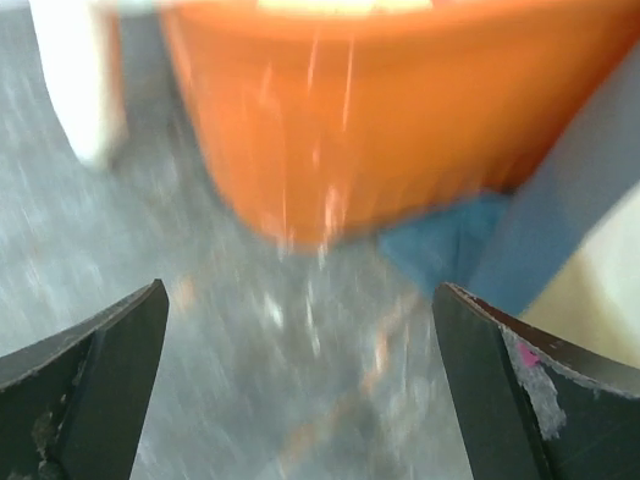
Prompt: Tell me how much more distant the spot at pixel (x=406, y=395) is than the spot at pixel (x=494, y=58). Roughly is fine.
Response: 76 mm.

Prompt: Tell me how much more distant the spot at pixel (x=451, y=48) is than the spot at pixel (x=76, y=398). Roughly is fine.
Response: 66 mm.

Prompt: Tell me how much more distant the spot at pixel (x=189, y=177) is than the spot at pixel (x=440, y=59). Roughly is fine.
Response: 148 mm.

